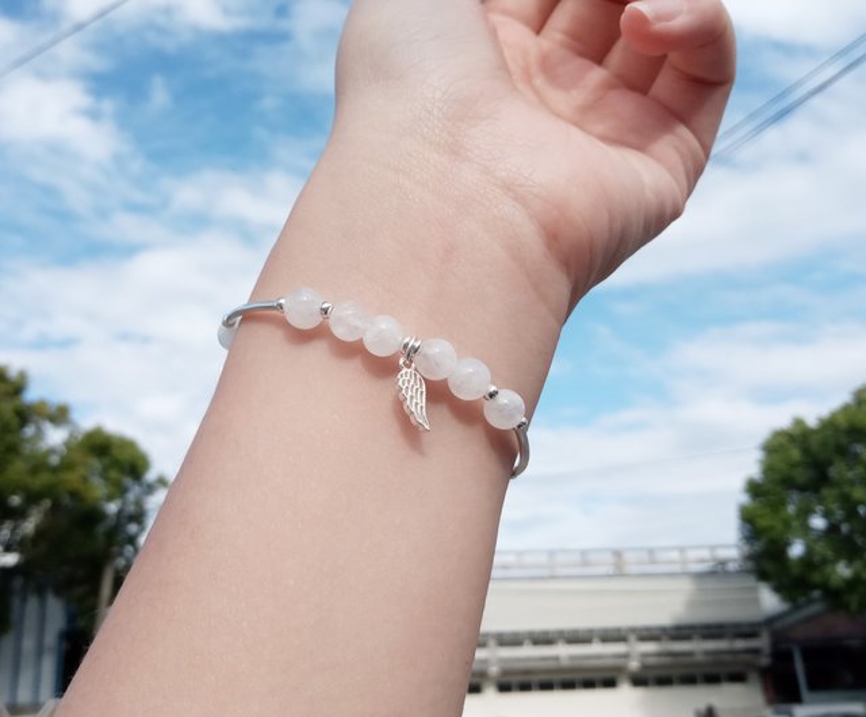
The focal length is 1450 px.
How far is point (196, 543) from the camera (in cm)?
24.7
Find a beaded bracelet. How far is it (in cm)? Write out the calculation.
Position in the image: (410, 359)
Edges: (242, 305), (527, 418)
Size in the image = sqrt((527 - 242)^2 + (418 - 305)^2) = 307 px
Actual size ≈ 5.7 cm
Depth = focal length * actual size / size in the image = 1450 * 5.7 / 307 = 26.9 cm
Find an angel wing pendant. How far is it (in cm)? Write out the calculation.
Position in the image: (413, 395)
Edges: (405, 365), (422, 429)
Size in the image = sqrt((422 - 405)^2 + (429 - 365)^2) = 66 px
Actual size ≈ 1.2 cm
Depth = focal length * actual size / size in the image = 1450 * 1.2 / 66 = 26.4 cm
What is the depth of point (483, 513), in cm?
26.3
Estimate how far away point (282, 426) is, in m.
0.256
